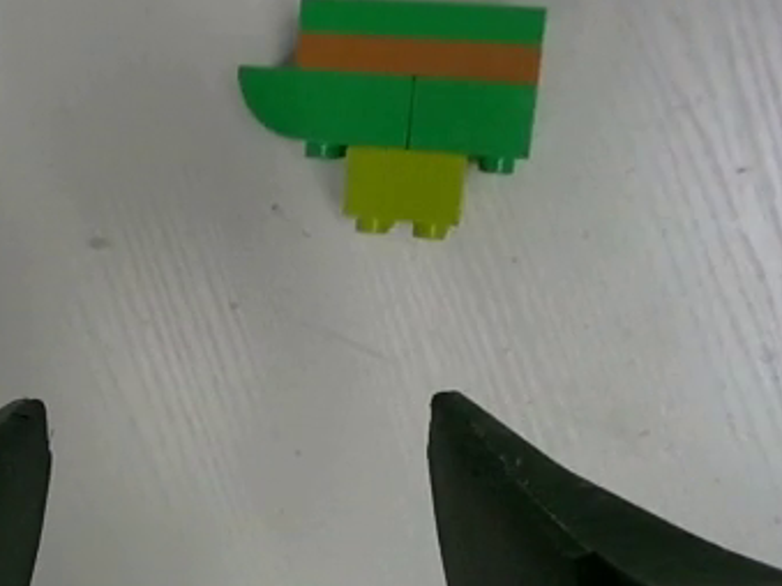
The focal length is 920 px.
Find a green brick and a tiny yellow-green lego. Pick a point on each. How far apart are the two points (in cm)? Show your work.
Green brick: pixel (324, 14), depth ≈ 23.9 cm
Tiny yellow-green lego: pixel (395, 183), depth ≈ 24.4 cm
Gap across the image ≈ 4.8 cm
Depth gap = 24.4 - 23.9 = 0.5 cm
Straight-line distance = √(gap across the image² + depth gap²) = √(4.8² + 0.5²) = 4.8 cm
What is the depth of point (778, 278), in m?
0.255
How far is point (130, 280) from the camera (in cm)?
29.7
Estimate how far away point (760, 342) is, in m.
0.259
